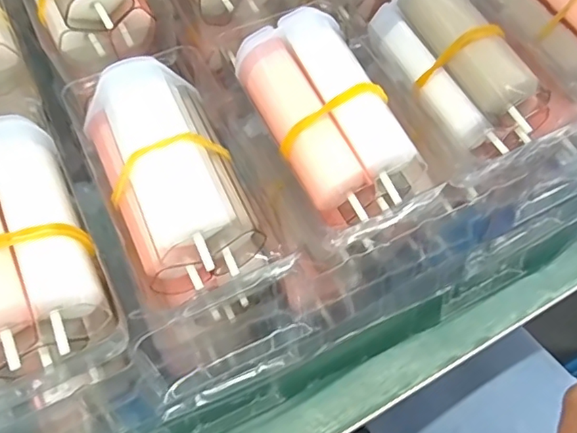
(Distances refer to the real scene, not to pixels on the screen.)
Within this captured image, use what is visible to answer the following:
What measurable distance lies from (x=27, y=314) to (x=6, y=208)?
1.24 inches

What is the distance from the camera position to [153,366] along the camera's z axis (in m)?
0.169

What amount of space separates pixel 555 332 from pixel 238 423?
3.576 ft

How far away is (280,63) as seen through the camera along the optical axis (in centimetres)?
16.8

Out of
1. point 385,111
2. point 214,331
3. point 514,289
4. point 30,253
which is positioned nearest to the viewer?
point 30,253

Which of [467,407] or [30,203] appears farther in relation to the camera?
[467,407]

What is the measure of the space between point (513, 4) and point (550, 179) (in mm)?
69

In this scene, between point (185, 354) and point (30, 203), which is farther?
point (185, 354)

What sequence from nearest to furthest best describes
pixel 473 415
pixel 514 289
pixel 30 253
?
pixel 30 253 → pixel 514 289 → pixel 473 415

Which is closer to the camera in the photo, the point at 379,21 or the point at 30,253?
the point at 30,253

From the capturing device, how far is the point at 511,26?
199mm

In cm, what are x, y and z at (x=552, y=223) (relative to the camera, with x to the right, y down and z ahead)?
(11.0, 0.3, 21.9)

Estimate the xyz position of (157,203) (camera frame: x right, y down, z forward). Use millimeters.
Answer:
(-36, -4, 148)

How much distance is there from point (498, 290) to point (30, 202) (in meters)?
0.195

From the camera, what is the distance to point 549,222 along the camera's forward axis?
8.59 inches

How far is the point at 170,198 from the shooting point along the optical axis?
14.8 centimetres

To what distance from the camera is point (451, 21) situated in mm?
181

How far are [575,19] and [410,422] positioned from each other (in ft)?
1.062

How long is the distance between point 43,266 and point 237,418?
0.108m

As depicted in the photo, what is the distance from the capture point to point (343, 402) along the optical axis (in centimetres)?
22.0

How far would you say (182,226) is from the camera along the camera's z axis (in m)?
0.147

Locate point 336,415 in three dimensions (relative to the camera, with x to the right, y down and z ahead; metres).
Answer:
(0.020, 0.080, 0.218)

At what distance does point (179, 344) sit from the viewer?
17.4 cm
